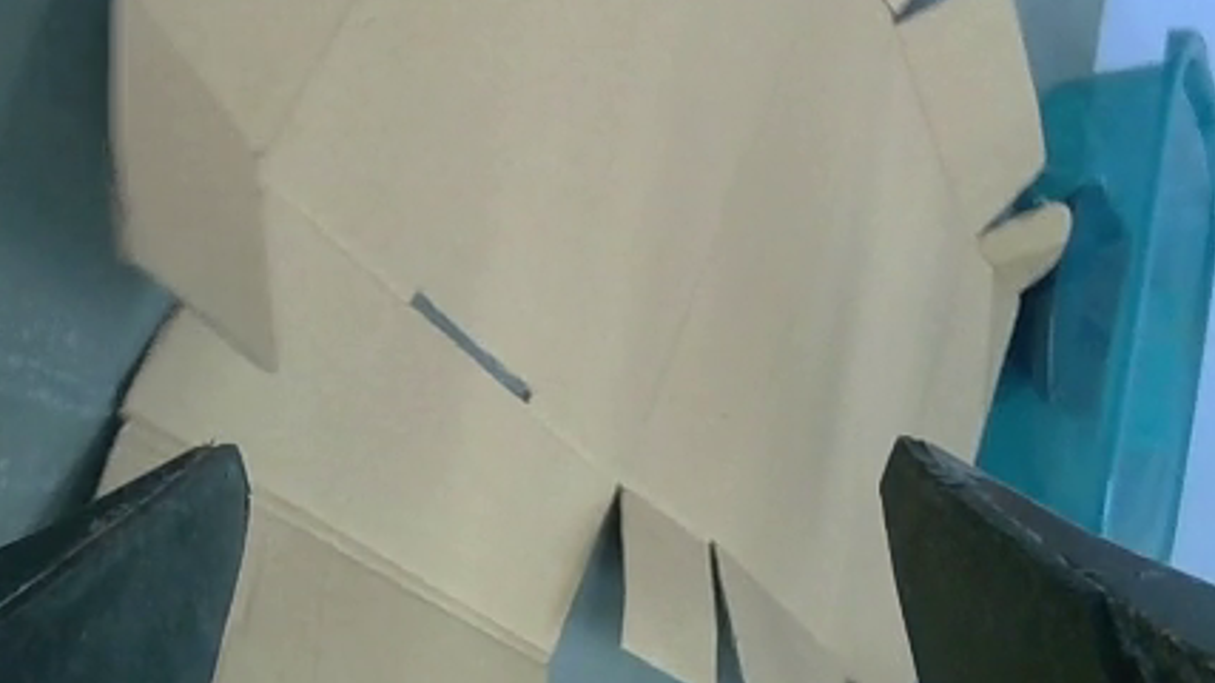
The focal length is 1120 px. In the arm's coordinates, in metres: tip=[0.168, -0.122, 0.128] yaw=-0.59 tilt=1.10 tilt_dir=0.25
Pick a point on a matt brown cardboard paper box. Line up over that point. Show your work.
Matt brown cardboard paper box: at (510, 44)
Where the gripper would land: (82, 368)
Gap right in the picture ≈ 0.131 m
Gap up in the picture ≈ 0.073 m
Picture right, in the arm's axes = (cos(yaw), sin(yaw)) = (cos(-0.59), sin(-0.59)) = (0.831, -0.556)
Picture up, in the arm's axes = (-sin(yaw), cos(yaw)) = (0.556, 0.831)
Move = gap right * picture right + gap up * picture up = 0.131 * (0.831, -0.556) + 0.073 * (0.556, 0.831) = (0.149, -0.012) m
New position = tip + move = (0.168, -0.122) + (0.149, -0.012) = (0.317, -0.134) m
Distance to move = sqrt(0.149^2 + (-0.012)^2) = 0.149 m
Lined up before the move (within 0.02 m)? 0.149 >= 0.02, so no
